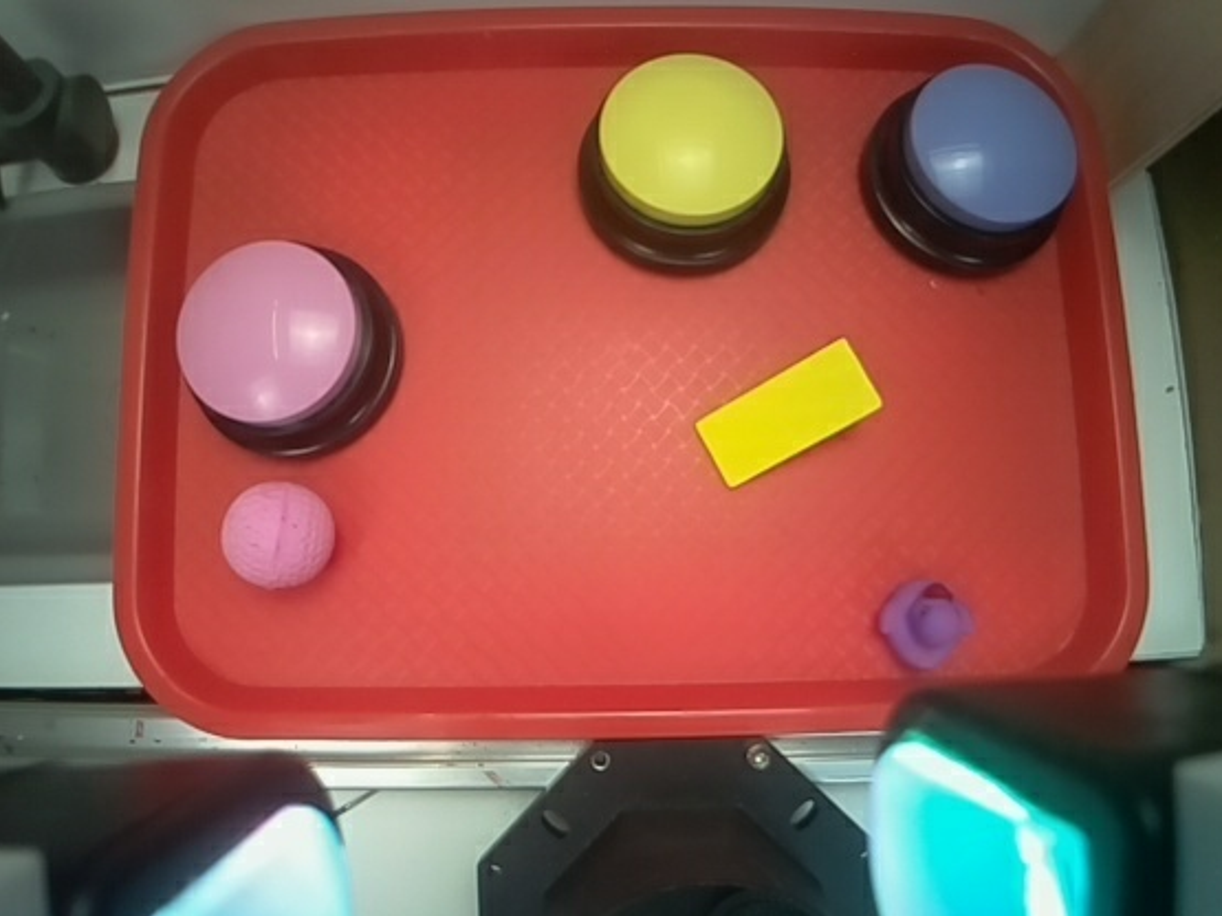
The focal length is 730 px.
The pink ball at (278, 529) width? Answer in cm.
about 4.0 centimetres

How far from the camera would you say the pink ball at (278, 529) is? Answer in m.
about 0.268 metres

